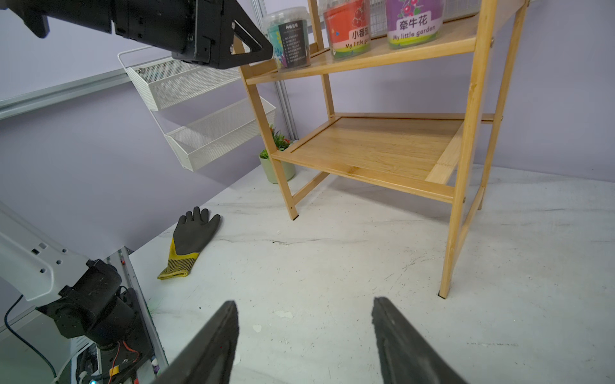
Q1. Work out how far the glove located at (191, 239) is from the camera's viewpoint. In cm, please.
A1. approx. 56.7 cm

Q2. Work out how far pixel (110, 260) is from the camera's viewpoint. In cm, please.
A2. approx. 61.4 cm

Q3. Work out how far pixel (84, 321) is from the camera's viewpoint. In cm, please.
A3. approx. 33.4 cm

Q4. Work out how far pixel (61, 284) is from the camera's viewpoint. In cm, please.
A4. approx. 31.2 cm

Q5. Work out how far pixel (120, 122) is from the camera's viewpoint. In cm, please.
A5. approx. 58.4 cm

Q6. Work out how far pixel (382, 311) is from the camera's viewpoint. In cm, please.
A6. approx. 8.6 cm

